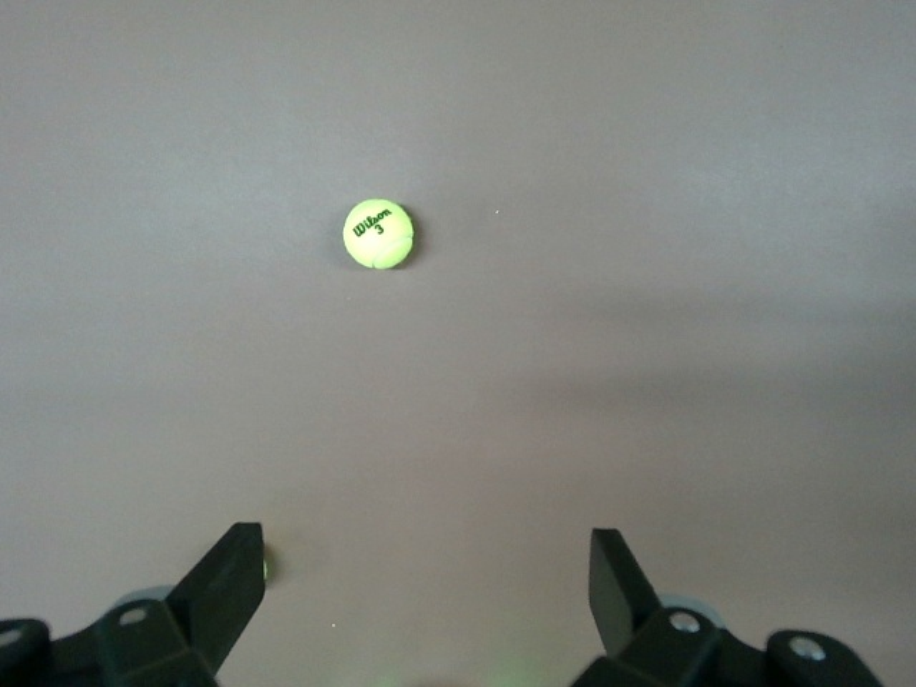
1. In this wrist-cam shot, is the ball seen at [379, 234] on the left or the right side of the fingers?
The ball seen at [379, 234] lies to the gripper's left.
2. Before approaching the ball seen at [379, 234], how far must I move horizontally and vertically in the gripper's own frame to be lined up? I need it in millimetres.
Aligning the claw with the ball seen at [379, 234] in the gripper's own frame takes 69 mm left and 140 mm up.
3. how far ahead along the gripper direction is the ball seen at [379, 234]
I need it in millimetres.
Along the tool axis, the ball seen at [379, 234] sits beyond the tool tip by 381 mm.
